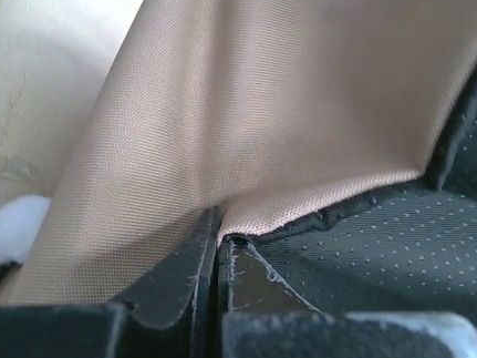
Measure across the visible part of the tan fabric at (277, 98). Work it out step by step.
Real size ≈ 13.7 cm
Edge pixels: (138, 15), (411, 178)
Size in the image = √((411 - 138)² + (178 - 15)²) = 318 px
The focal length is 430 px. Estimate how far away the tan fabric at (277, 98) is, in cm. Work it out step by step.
Depth = focal length × real size / size in the image = 430 × 13.7 / 318 = 18.5 cm
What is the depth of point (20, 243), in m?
0.275
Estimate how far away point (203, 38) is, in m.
0.183
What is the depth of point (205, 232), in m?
0.117
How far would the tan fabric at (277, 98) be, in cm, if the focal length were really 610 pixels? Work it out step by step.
Depth = focal length × real size / size in the image = 610 × 13.7 / 318 = 26.3 cm
